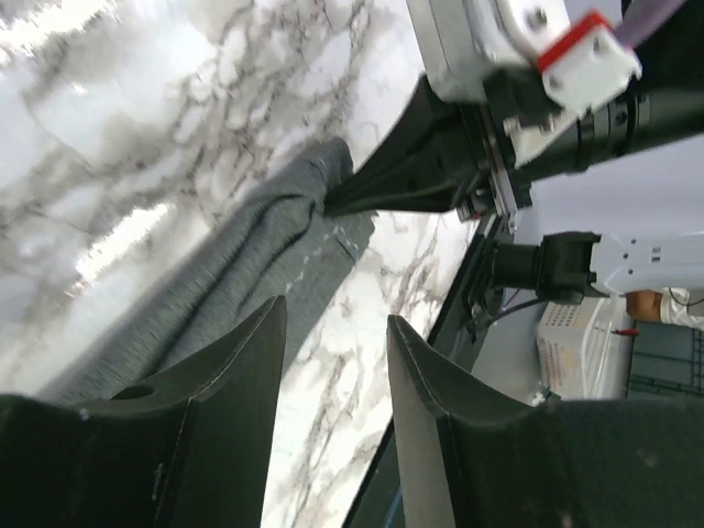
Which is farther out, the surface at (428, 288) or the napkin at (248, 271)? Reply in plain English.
It would be the surface at (428, 288).

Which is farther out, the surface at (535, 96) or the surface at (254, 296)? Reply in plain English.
It would be the surface at (254, 296).

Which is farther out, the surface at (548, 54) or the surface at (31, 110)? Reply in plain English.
It would be the surface at (31, 110).

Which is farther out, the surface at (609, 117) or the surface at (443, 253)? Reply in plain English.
It would be the surface at (443, 253).

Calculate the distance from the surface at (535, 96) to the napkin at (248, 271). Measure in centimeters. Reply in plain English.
The distance is about 16.2cm.

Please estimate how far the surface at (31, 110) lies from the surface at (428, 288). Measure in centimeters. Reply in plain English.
Somewhere around 36.8cm.

